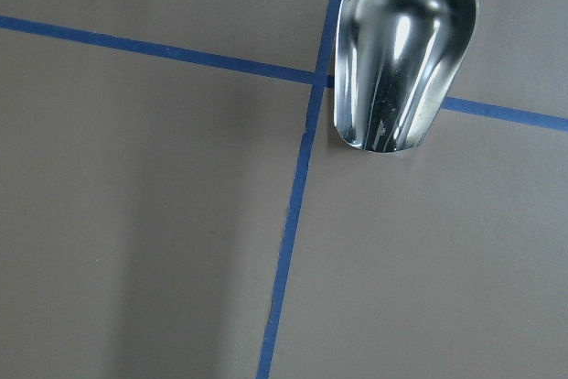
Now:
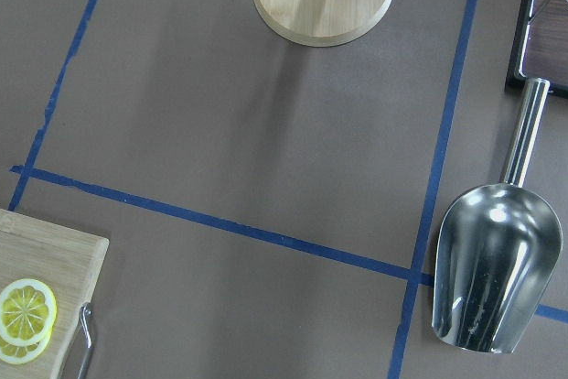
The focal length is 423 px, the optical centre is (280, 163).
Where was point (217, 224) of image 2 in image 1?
[90, 39]
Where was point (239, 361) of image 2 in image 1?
[131, 187]
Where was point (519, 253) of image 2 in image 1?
[430, 36]
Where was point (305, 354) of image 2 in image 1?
[203, 173]
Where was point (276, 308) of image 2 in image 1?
[167, 127]
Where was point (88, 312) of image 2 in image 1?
out of view
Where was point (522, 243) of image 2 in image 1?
[434, 23]
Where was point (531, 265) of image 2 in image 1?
[443, 47]
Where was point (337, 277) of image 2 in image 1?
[234, 88]
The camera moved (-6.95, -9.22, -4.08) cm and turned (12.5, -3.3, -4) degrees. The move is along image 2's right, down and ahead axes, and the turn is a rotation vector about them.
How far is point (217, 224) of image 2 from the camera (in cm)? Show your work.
In image 1: (90, 39)
Lens distortion: small
With the camera's turn undone = (90, 39) rotated by (-12.5, 3.3, 4) degrees = (131, 125)
Disparity in y = 125 - 224 = -99 px
Pixels from centre = 125 - 163 = -38 px
Depth = (focal length × move down - pixels from centre × move ahead) / disparity = (423 × (-9.22) - (-38) × (-4.08)) / (-99) = (-3900.06 - 155.04) / (-99) = -4055.1 / (-99) = 41.0 cm
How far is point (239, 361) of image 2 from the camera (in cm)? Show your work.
In image 1: (131, 187)
Lens distortion: small
With the camera's turn undone = (131, 187) rotated by (-12.5, 3.3, 4) degrees = (149, 271)
Disparity in x = 149 - 239 = -90 px
Pixels from centre = 149 - 280 = -131 px
Depth = (focal length × move right - pixels from centre × move ahead) / disparity = (423 × (-6.95) - (-131) × (-4.08)) / (-90) = (-2939.85 - 534.48) / (-90) = -3474.33 / (-90) = 38.6 cm
